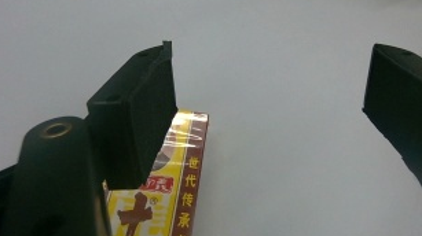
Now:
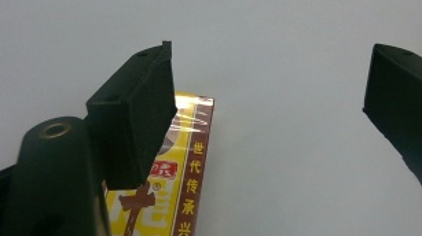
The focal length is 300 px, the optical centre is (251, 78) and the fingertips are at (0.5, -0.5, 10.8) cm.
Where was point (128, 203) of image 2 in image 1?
[126, 217]
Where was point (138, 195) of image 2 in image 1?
[135, 210]
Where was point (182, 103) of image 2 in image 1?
[177, 119]
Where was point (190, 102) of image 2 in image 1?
[185, 118]
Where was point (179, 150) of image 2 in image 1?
[175, 165]
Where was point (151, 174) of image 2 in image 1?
[149, 189]
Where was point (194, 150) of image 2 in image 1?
[189, 164]
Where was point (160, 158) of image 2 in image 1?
[156, 173]
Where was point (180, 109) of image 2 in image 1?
[176, 125]
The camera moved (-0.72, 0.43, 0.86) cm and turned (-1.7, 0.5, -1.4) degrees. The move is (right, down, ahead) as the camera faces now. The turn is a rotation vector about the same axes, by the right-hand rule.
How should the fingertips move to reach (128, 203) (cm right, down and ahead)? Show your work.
In image 1: (126, 217)
Lens distortion: small
With the camera's turn undone = (126, 217) rotated by (1.7, -0.5, 1.4) degrees = (121, 204)
Parallax in x = 121 - 128 = -7 px, too small to triangulate
Depth: about 14.6 cm
Right of the camera: about -6.1 cm
Down from the camera: about 6.2 cm
From the fingertips = (right, down, depth) - fingertips = (-6.1, 6.2, 14.6) - (0.5, -0.5, 10.8) = (-6.6, 6.7, 3.8) cm
Between the fingers? no
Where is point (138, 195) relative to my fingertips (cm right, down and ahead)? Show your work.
In image 1: (135, 210)
Lens distortion: small
With the camera's turn undone = (135, 210) rotated by (1.7, -0.5, 1.4) degrees = (130, 197)
Parallax in x = 130 - 138 = -8 px, too small to triangulate
Depth: about 14.9 cm
Right of the camera = (x - centre x) * depth / focal length = (138 - 251) * 14.9 / 300 = -5.6 cm
Down from the camera = (y - centre y) * depth / focal length = (195 - 78) * 14.9 / 300 = 5.8 cm
From the fingertips = (right, down, depth) - fingertips = (-5.6, 5.8, 14.9) - (0.5, -0.5, 10.8) = (-6.1, 6.3, 4.1) cm
Between the fingers? no
